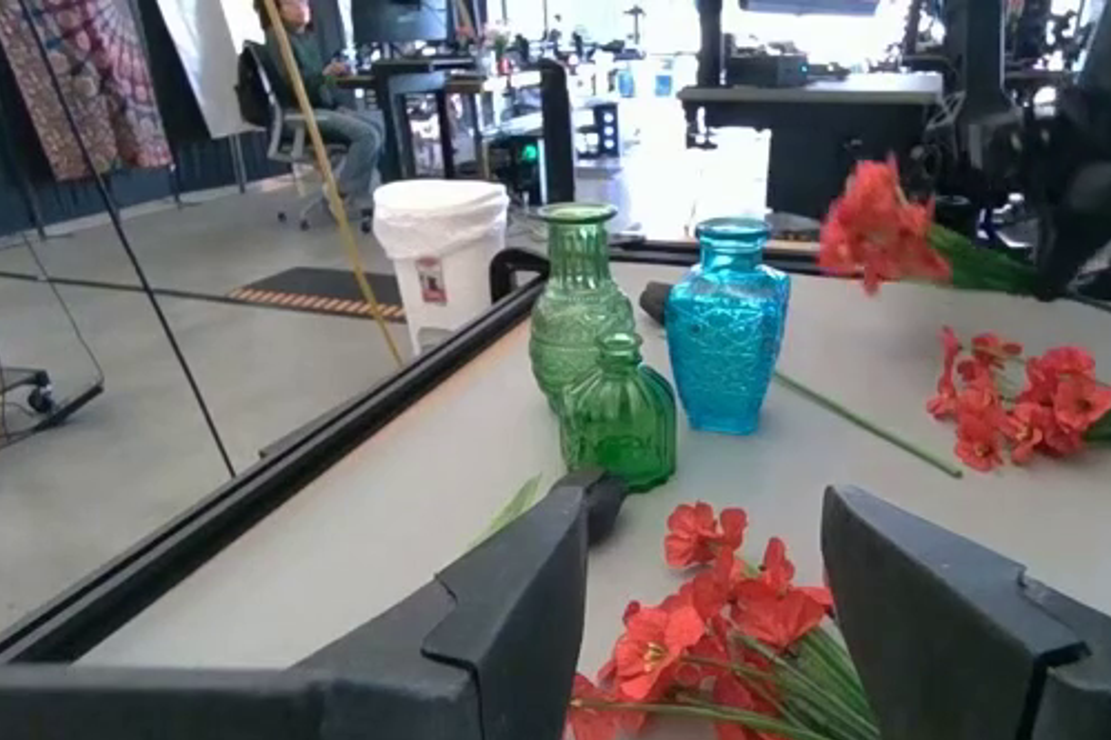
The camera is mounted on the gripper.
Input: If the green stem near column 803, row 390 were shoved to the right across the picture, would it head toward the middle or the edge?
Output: the edge
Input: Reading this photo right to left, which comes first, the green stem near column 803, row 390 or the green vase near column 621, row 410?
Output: the green stem
